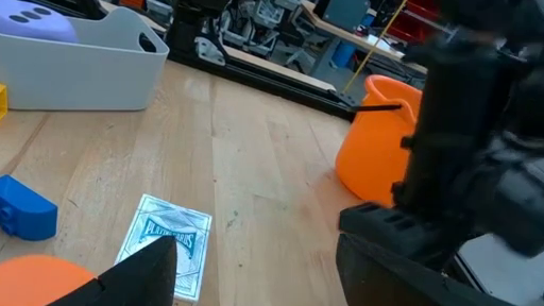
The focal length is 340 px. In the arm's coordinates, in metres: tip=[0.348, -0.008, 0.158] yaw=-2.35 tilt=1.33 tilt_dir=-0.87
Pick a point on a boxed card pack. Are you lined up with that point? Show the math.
Boxed card pack: pixel (190, 261)
Going straight down, the gripper lands: below the picture
Error right in the picture ≈ 0.008 m
Error up in the picture ≈ 0.107 m
Picture right, in the arm's axes = (cos(yaw), sin(yaw)) = (cos(-2.35), sin(-2.35)) = (-0.703, -0.711)
Picture up, in the arm's axes = (-sin(yaw), cos(yaw)) = (0.711, -0.703)
Move = error right * picture right + error up * picture up = 0.008 * (-0.703, -0.711) + 0.107 * (0.711, -0.703) = (0.070, -0.081) m
Goal = tip + move = (0.348, -0.008) + (0.070, -0.081) = (0.418, -0.089) m
Distance to move = sqrt(0.070^2 + (-0.081)^2) = 0.107 m
Lined up (within 0.02 m)? 0.107 >= 0.02, so no
